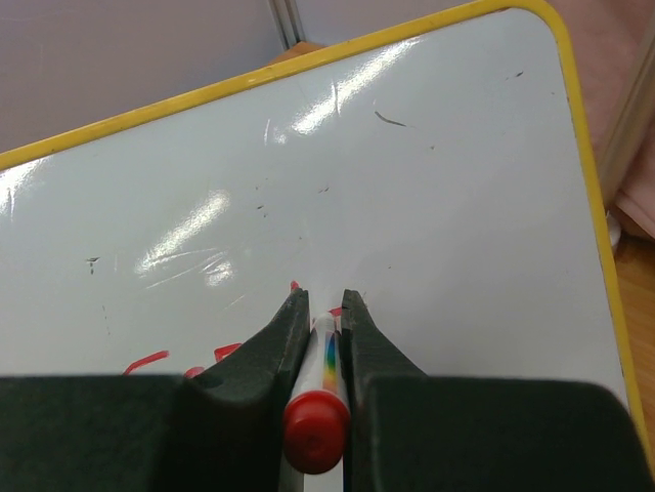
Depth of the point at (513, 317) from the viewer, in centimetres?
19.0 cm, roughly.
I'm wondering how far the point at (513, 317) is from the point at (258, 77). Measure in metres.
Roughly 0.146 m.
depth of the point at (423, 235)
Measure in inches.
7.2 in, roughly.
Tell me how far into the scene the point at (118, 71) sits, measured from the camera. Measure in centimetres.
I'd say 60.0 cm.
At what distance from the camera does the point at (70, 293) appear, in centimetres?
The camera is 18.1 cm from the point at (70, 293).
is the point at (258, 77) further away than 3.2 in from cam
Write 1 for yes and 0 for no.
1
